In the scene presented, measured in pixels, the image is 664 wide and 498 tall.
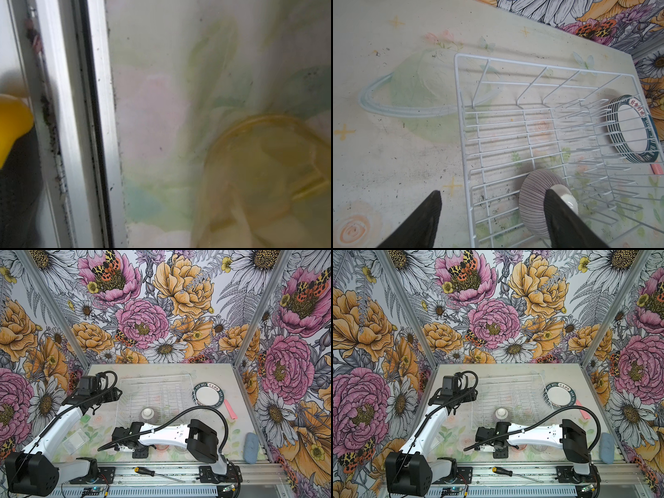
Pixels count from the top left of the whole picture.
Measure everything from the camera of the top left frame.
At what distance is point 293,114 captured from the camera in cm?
13.4

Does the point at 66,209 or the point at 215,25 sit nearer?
the point at 215,25

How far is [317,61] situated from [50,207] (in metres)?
0.14

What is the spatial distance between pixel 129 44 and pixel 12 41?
4.6cm

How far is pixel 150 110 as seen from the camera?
0.450 ft

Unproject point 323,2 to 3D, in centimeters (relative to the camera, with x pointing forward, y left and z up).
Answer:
(11.2, -6.2, 4.4)

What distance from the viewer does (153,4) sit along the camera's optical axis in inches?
4.62

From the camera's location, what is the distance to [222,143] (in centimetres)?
13.9

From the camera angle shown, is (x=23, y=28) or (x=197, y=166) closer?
(x=23, y=28)

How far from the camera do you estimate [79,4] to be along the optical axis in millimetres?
124

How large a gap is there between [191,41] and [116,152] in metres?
0.06

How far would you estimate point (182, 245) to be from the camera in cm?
17.0

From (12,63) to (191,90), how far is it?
7.3 cm

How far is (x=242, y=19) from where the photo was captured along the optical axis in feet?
0.39

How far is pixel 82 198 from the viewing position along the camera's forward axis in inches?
6.36

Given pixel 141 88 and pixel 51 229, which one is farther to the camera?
pixel 51 229

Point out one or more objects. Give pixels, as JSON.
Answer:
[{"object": "yellow tumbler", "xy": [318, 244]}]

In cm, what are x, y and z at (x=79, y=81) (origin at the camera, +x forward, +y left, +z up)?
(13.6, 3.5, 1.7)
